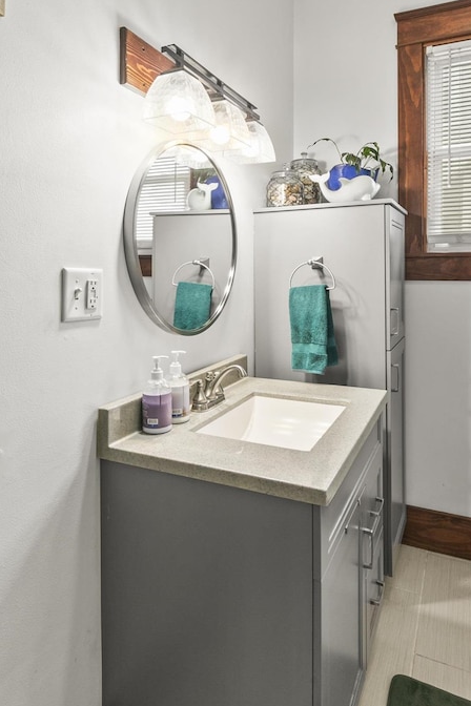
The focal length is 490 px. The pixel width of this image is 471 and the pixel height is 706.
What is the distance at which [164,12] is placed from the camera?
1.37m

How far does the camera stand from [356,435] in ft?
4.34

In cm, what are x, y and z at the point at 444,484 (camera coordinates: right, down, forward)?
(99, 61, 235)

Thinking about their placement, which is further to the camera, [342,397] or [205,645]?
[342,397]

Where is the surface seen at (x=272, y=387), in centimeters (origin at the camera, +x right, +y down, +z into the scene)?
(15, 12, 189)

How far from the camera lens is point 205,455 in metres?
1.17

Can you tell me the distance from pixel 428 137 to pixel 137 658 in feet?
7.61

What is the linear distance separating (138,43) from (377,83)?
1.49m

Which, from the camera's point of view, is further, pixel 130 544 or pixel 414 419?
pixel 414 419

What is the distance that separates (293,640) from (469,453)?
1561 millimetres

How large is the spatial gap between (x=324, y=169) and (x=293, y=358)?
1.07 meters

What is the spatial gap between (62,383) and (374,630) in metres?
1.42

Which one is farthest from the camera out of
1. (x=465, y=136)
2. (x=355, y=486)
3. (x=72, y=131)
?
(x=465, y=136)

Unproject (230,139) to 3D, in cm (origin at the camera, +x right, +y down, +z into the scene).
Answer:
(-2, -71, 155)

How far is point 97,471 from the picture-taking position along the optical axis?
1268mm

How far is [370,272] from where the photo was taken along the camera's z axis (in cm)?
188

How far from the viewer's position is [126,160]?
50.1 inches

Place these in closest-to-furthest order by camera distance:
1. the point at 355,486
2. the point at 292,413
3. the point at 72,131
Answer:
the point at 72,131 → the point at 355,486 → the point at 292,413

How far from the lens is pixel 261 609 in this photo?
1099 millimetres

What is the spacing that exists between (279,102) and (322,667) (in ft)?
7.28

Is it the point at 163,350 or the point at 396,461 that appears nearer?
the point at 163,350

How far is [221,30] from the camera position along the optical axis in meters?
1.69

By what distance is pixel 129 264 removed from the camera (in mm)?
1297
